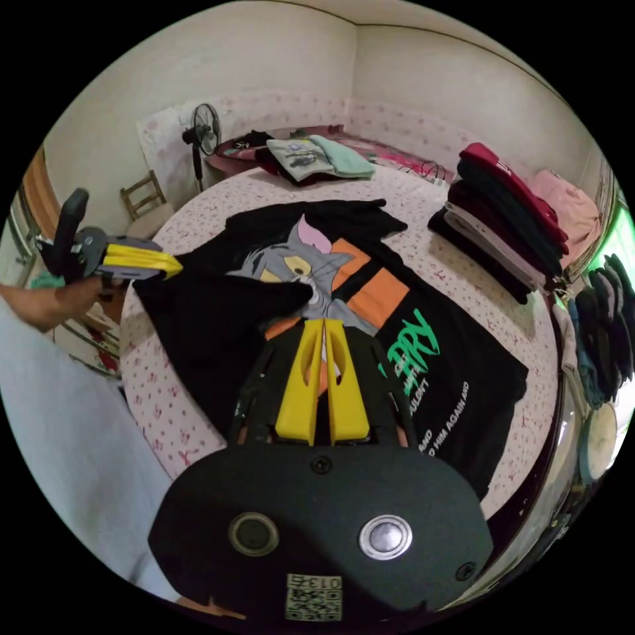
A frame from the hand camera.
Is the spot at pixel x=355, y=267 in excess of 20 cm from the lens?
Yes.
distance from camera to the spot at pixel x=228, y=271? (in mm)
295 mm.
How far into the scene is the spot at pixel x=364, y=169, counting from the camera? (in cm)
52.6 cm.
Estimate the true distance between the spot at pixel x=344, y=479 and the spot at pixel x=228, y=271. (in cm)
33.0 cm.
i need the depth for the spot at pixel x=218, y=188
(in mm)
493 mm.
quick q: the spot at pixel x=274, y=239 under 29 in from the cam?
Yes.
